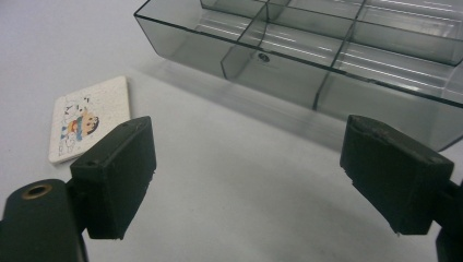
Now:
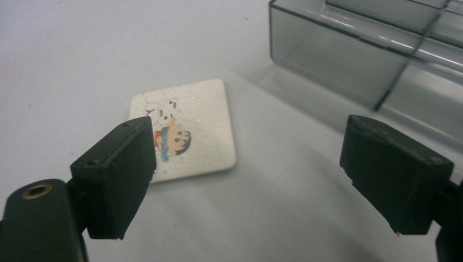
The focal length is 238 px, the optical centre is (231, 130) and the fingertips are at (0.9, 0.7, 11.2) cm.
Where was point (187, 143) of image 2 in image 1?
[95, 125]
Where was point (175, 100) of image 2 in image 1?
[88, 97]
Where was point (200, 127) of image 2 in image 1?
[106, 112]
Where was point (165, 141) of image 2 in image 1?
[79, 126]
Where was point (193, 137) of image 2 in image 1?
[101, 119]
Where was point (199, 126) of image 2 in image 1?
[105, 111]
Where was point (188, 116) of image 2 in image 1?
[97, 106]
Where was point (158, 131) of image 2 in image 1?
[75, 120]
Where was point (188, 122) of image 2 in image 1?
[97, 110]
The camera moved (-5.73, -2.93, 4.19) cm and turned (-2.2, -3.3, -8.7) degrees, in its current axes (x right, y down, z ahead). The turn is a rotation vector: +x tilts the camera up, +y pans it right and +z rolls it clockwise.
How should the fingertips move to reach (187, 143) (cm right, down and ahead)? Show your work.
In image 1: (95, 125)
Lens distortion: small
Without the rotation = (95, 125) rotated by (2.2, 3.3, 8.7) degrees = (115, 97)
Parallax in x = 115 - 187 = -72 px
Pixels from centre = 115 - 231 = -116 px
Depth = (focal length * move right - pixels from centre * move ahead) / parallax = (238 * (-5.73) - (-116) * 4.19) / (-72) = (-1363.74 - (-486.04)) / (-72) = -877.7 / (-72) = 12.2 cm
Right of the camera = (x - centre x) * depth / focal length = (187 - 231) * 12.2 / 238 = -2.3 cm
Down from the camera = (y - centre y) * depth / focal length = (143 - 130) * 12.2 / 238 = 0.7 cm
From the fingertips = (right, down, depth) - fingertips = (-2.3, 0.7, 12.2) - (0.9, 0.7, 11.2) = (-3.2, 0.0, 1.0) cm
Is that point where the fingertips would close? maybe
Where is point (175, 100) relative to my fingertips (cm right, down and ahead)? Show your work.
In image 1: (88, 97)
Lens distortion: small
Without the rotation = (88, 97) rotated by (2.2, 3.3, 8.7) degrees = (112, 69)
Parallax in x = 112 - 175 = -63 px
Pixels from centre = 112 - 231 = -119 px
Depth = (focal length * move right - pixels from centre * move ahead) / parallax = (238 * (-5.73) - (-119) * 4.19) / (-63) = (-1363.74 - (-498.61)) / (-63) = -865.13 / (-63) = 13.7 cm
Right of the camera = (x - centre x) * depth / focal length = (175 - 231) * 13.7 / 238 = -3.2 cm
Down from the camera = (y - centre y) * depth / focal length = (100 - 130) * 13.7 / 238 = -1.7 cm
From the fingertips = (right, down, depth) - fingertips = (-3.2, -1.7, 13.7) - (0.9, 0.7, 11.2) = (-4.1, -2.4, 2.5) cm
Is that point where the fingertips would close? no
